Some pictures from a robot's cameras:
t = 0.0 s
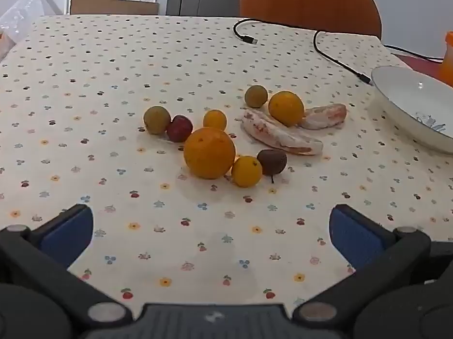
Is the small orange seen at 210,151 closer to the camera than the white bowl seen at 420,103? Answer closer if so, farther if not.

Closer.

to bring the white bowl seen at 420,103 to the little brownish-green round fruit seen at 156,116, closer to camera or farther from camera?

Closer.

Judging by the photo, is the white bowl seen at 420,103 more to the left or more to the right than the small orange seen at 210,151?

Right.

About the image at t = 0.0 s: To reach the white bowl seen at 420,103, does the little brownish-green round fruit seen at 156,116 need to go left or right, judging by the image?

Right.

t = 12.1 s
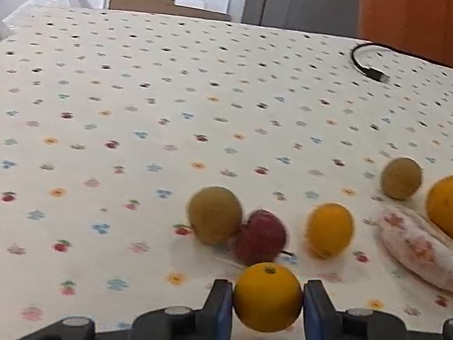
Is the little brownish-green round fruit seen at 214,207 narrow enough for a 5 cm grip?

Yes.

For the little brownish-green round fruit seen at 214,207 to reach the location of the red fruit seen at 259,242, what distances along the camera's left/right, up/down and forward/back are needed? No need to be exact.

Right 2 cm, down 1 cm, back 0 cm.

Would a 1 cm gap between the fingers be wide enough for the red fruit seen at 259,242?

No.

